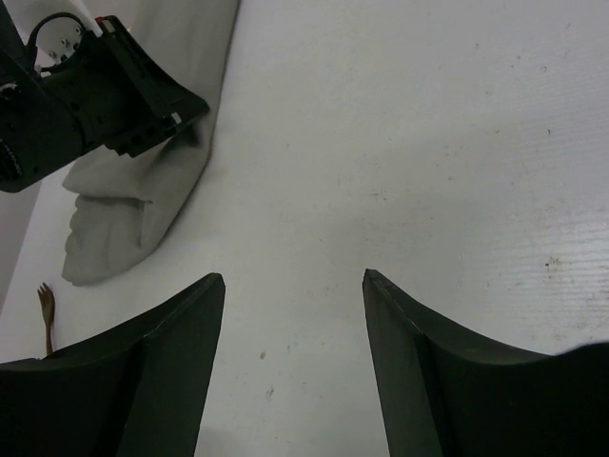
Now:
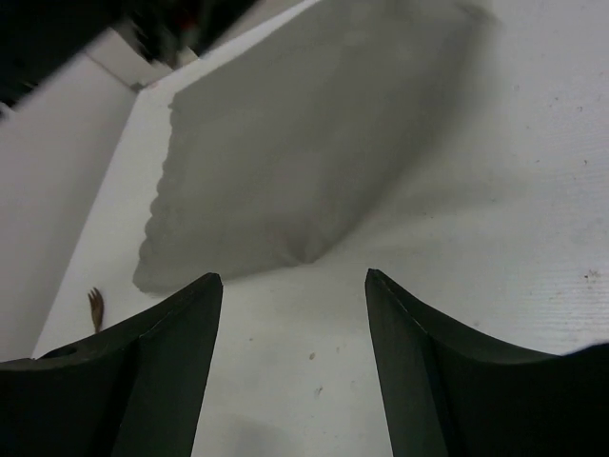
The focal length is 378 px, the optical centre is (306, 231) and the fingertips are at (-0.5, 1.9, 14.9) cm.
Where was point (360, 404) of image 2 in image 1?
[312, 407]
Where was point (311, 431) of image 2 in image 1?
[263, 436]
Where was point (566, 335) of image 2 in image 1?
[525, 331]
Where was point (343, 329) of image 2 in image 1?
[294, 327]
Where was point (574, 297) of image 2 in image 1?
[533, 288]
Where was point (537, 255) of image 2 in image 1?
[495, 240]
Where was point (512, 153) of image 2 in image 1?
[470, 122]
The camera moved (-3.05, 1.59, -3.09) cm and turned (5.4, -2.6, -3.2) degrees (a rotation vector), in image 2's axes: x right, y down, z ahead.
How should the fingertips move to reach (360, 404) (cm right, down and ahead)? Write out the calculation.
Same point in image 1: (312, 407)
Lens distortion: small
With the camera's turn undone = (312, 407) rotated by (-5.4, 2.6, 3.2) degrees = (319, 453)
Shift in y = 453 − 404 = 49 px
Pixels from centre = 453 − 231 = 222 px
Depth = (focal length × move down − pixels from centre × move ahead) / shift = (378 × 1.59 − 222 × (-3.09)) / 49 = (601.02 − (-685.98)) / 49 = 1287 / 49 = 26.3 cm
Right of the camera = (x − centre x) × depth / focal length = (360 − 306) × 26.3 / 378 = 3.8 cm
Down from the camera = (y − centre y) × depth / focal length = (404 − 231) × 26.3 / 378 = 12.0 cm
Offset = (right, down, depth) − fingertips = (3.8, 12.0, 26.3) − (-0.5, 1.9, 14.9) = (4.3, 10.1, 11.4) cm
Between the fingers? no
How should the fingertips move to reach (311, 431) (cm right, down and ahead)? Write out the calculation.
Same point in image 1: (263, 436)
Lens distortion: small
With the camera's turn undone = (263, 436) rotated by (-5.4, 2.6, 3.2) degrees = (265, 481)
Shift in y = 481 − 431 = 50 px
Pixels from centre = 481 − 231 = 250 px
Depth = (focal length × move down − pixels from centre × move ahead) / shift = (378 × 1.59 − 250 × (-3.09)) / 50 = (601.02 − (-772.5)) / 50 = 1373.52 / 50 = 27.5 cm
Right of the camera ≈ 0.4 cm
Down from the camera ≈ 14.8 cm
Offset = (right, down, depth) − fingertips = (0.4, 14.8, 27.5) − (-0.5, 1.9, 14.9) = (0.9, 12.9, 12.6) cm
Between the fingers? no
